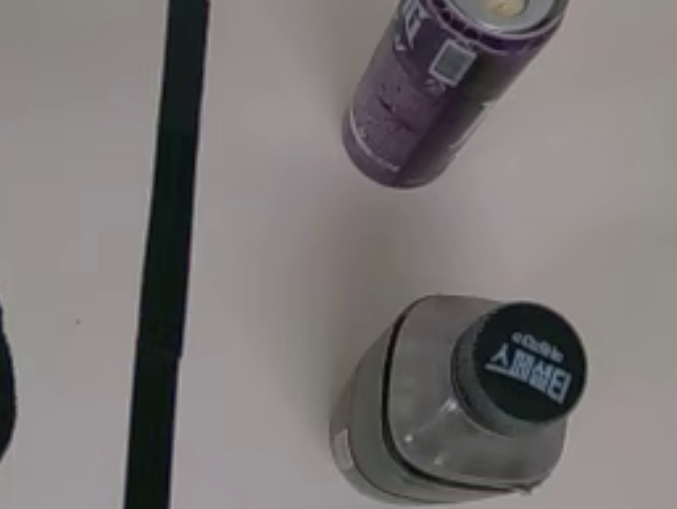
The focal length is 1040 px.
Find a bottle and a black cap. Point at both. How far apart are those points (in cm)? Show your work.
Bottle: pixel (454, 407), depth ≈ 33.2 cm
Black cap: pixel (520, 359), depth ≈ 31.8 cm
Gap across the image ≈ 2.6 cm
Depth gap = 33.2 − 31.8 = 1.4 cm
Total distance = √(gap across the image² + depth gap²) = √(2.6² + 1.4²) = 3.0 cm
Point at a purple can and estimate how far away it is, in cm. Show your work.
Position in the image: (483, 3)
Opposite edges: (399, 7), (501, 90)
Size in the image = √((501 − 399)² + (90 − 7)²) = 132 px
Real size ≈ 5.0 cm
Distance = focal length × real size ÷ size in the image = 1040 × 5.0 ÷ 132 = 39.4 cm
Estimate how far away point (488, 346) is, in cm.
31.8
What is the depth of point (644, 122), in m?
0.564
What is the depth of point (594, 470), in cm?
49.1
